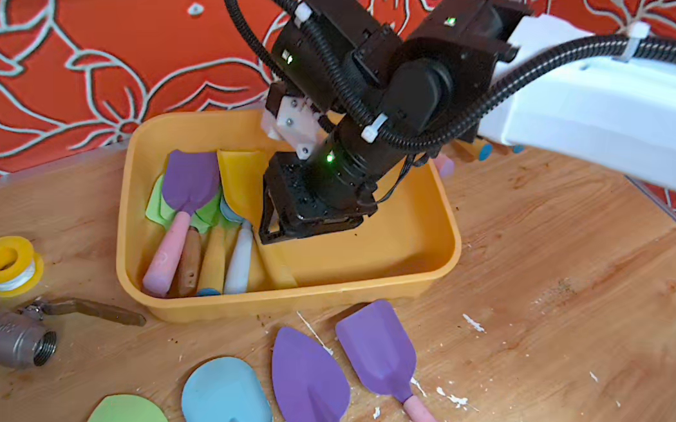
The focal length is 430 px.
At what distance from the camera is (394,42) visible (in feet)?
1.004

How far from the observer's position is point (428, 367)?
45.5 cm

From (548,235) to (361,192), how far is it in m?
0.361

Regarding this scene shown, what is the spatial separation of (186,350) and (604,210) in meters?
0.593

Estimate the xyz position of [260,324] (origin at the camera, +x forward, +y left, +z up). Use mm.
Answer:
(460, 85, -117)

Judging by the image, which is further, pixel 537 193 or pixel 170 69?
pixel 537 193

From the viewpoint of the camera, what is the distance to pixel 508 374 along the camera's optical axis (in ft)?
1.518

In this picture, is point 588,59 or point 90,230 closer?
point 588,59

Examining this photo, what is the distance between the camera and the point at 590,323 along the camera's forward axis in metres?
0.516

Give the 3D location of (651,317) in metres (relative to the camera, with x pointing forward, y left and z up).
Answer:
(0.533, -0.387, -0.126)

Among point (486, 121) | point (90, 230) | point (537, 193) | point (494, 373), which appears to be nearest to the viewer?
point (486, 121)

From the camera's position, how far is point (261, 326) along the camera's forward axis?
1.503ft

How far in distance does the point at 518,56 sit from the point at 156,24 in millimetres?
457

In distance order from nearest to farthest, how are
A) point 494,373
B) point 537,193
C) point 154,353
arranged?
1. point 154,353
2. point 494,373
3. point 537,193

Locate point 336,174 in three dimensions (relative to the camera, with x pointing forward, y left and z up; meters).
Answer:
(0.352, 0.002, 0.026)

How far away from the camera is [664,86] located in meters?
0.225

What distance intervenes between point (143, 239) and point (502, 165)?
0.507 m

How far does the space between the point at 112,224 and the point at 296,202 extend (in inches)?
10.95

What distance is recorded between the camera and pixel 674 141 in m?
0.232

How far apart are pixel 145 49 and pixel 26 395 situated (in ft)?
1.297

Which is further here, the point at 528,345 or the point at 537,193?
the point at 537,193

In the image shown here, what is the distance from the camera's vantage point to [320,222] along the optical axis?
374 mm

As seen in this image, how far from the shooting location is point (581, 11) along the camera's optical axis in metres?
0.773
